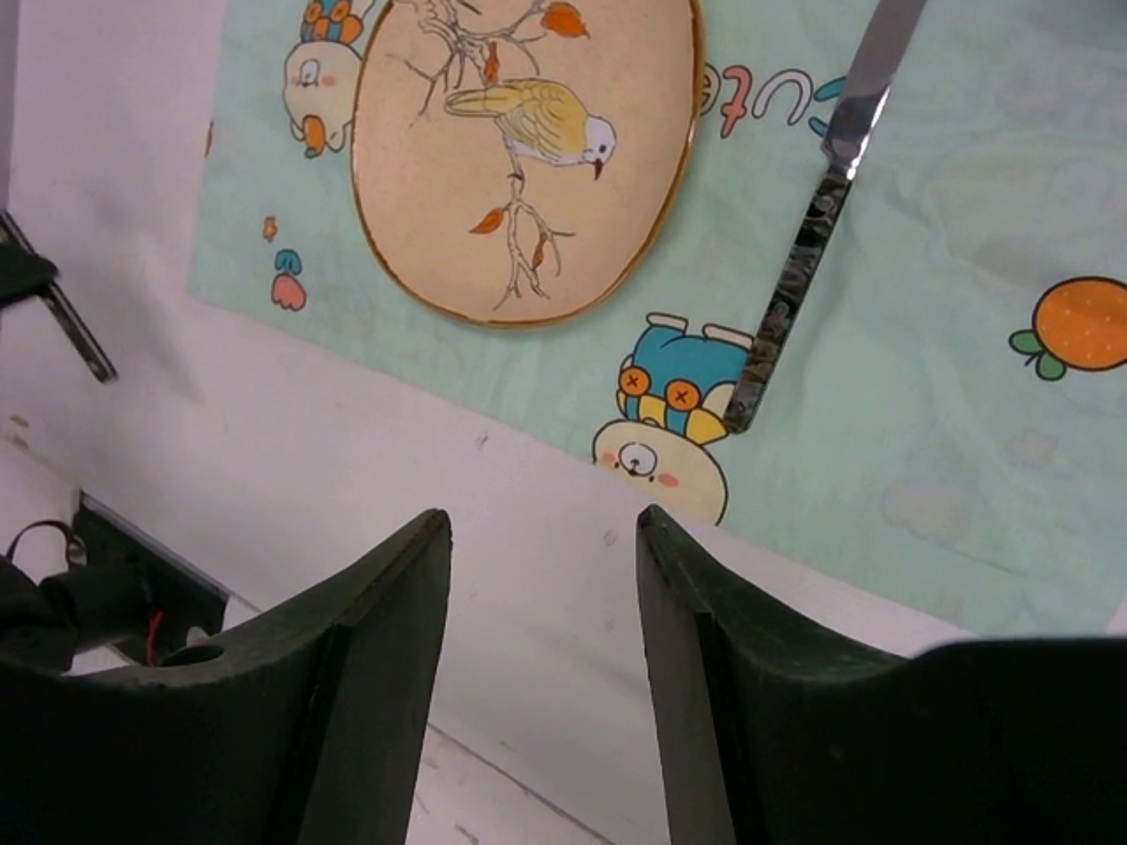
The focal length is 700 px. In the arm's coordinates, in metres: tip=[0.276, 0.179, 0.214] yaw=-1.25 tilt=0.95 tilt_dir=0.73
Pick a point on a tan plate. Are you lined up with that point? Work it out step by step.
Tan plate: at (522, 132)
Going straight down, the gripper lands at: (761, 456)
Gap right in the image ≈ -0.112 m
Gap up in the image ≈ 0.161 m
Image right, in the arm's axes = (cos(yaw), sin(yaw)) = (cos(-1.25), sin(-1.25)) = (0.315, -0.949)
Image up, in the arm's axes = (-sin(yaw), cos(yaw)) = (0.949, 0.315)
Move = gap right × image right + gap up × image up = -0.112 × (0.315, -0.949) + 0.161 × (0.949, 0.315) = (0.118, 0.157) m
New position = tip + move = (0.276, 0.179) + (0.118, 0.157) = (0.394, 0.336) m
Length of the move = √(0.118² + 0.157²) = 0.196 m
Lined up (within 0.02 m)? 0.196 ≥ 0.02, so no
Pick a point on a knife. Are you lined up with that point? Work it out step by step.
Knife: at (800, 264)
Going straight down, the gripper lands at: (761, 456)
Gap right in the image ≈ 0.019 m
Gap up in the image ≈ 0.082 m
Image right, in the arm's axes = (cos(yaw), sin(yaw)) = (cos(-1.25), sin(-1.25)) = (0.315, -0.949)
Image up, in the arm's axes = (-sin(yaw), cos(yaw)) = (0.949, 0.315)
Move = gap right × image right + gap up × image up = 0.019 × (0.315, -0.949) + 0.082 × (0.949, 0.315) = (0.084, 0.008) m
New position = tip + move = (0.276, 0.179) + (0.084, 0.008) = (0.360, 0.187) m
Length of the move = √(0.084² + 0.008²) = 0.084 m
Lined up (within 0.02 m)? 0.084 ≥ 0.02, so no
